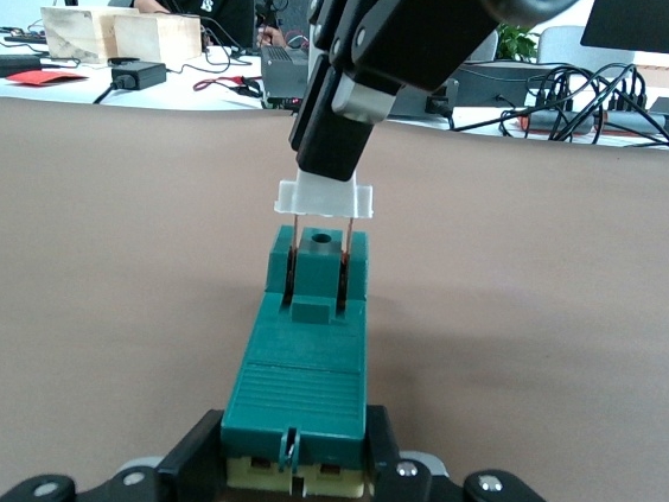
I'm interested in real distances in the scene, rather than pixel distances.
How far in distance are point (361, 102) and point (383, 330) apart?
4.31 inches

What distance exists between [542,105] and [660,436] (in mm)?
557

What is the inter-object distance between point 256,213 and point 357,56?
202 millimetres

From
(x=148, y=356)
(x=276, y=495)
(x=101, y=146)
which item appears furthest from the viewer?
(x=101, y=146)

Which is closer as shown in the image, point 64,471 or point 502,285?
point 64,471

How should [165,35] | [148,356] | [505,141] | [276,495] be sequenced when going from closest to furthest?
[276,495] → [148,356] → [505,141] → [165,35]

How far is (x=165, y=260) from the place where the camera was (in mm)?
261

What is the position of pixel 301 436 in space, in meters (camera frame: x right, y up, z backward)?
(-0.009, -0.052, -0.128)

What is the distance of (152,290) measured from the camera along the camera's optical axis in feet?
0.766

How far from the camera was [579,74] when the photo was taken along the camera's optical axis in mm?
649

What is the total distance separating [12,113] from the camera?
1.712 ft

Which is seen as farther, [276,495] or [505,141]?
[505,141]

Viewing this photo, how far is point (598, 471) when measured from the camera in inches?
6.19

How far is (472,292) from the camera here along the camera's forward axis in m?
0.253

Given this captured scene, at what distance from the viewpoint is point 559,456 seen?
0.529 feet

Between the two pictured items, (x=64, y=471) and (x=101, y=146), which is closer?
(x=64, y=471)

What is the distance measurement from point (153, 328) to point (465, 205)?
0.253 m

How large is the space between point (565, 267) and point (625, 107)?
0.515m

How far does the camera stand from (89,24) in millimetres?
900

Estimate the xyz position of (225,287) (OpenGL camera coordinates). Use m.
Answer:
(-0.057, -0.019, -0.240)

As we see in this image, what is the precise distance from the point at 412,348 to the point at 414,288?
5.1 cm

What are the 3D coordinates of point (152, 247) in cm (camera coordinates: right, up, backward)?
(-10.9, 0.2, -27.2)

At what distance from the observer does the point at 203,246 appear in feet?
0.912
